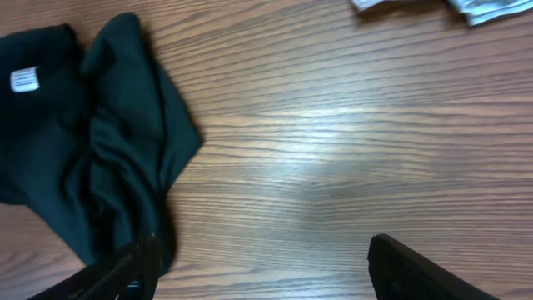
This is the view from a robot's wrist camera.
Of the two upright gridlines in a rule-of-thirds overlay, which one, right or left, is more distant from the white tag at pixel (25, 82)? right
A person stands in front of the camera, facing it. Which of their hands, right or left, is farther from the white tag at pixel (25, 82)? left
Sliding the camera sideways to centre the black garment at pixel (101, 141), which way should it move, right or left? left
